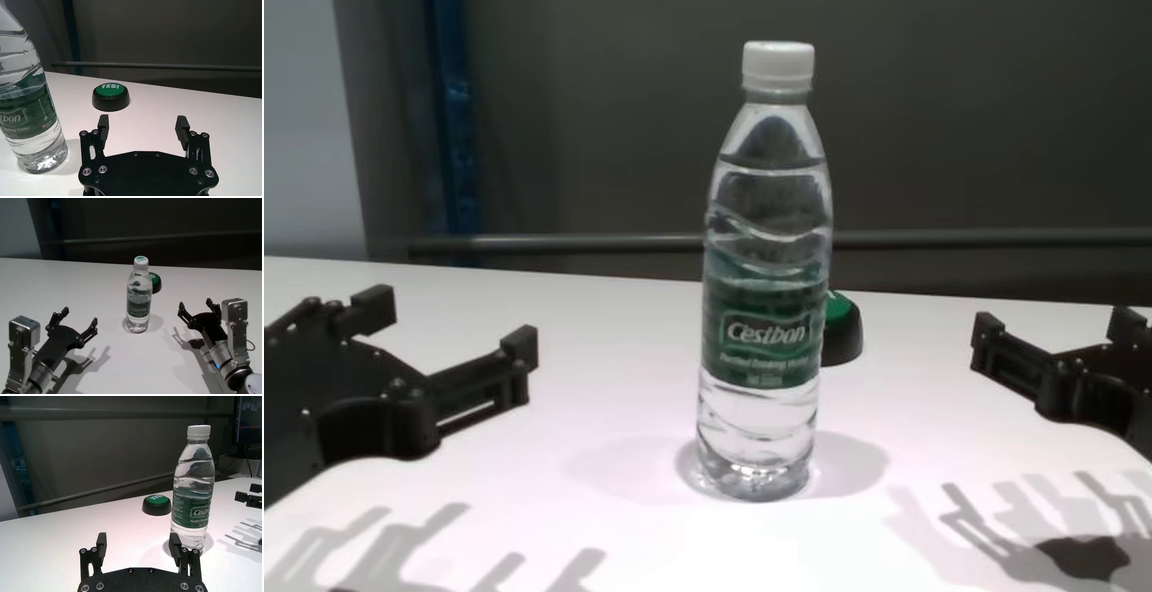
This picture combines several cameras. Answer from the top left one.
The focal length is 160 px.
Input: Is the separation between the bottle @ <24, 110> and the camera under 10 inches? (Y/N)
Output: Y.
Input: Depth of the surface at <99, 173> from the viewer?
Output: Approx. 3.9 inches.
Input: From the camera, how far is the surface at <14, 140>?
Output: Approx. 7.2 inches.
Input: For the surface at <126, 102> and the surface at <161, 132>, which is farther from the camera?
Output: The surface at <126, 102>.
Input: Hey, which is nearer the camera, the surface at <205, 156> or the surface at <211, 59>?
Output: The surface at <205, 156>.
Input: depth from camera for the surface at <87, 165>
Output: Approx. 4.1 inches.
